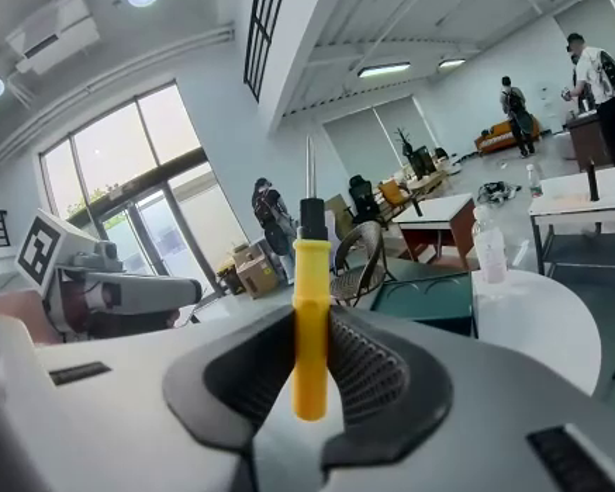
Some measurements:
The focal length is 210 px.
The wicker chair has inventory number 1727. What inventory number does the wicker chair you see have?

1727

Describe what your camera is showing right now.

A gripper holds a yellow-handled screwdriver upright in a bright, tilted view of a large room with tables, chairs, bottles, boxes and a few people in the background.

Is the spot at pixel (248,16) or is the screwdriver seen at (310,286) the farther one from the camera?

the spot at pixel (248,16)

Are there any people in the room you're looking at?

Yes, there are.

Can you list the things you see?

Screwdriver, gripper fingers, wicker chair, tables, bottles, cardboard boxes, people, orange sofa, windows

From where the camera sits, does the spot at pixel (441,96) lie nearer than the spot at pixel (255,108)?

no

